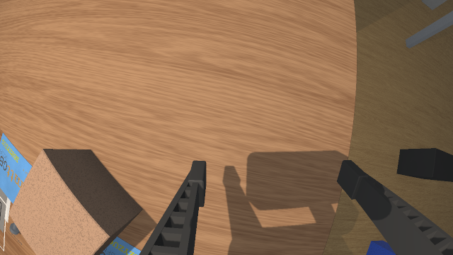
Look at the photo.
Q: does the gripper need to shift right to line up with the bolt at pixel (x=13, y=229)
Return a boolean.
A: False
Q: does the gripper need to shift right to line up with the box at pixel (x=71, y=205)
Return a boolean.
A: False
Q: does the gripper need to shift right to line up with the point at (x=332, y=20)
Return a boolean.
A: True
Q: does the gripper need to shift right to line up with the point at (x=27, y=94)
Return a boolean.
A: False
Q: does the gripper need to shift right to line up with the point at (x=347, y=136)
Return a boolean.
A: True
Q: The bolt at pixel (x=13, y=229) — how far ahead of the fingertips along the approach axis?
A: 0.5 centimetres
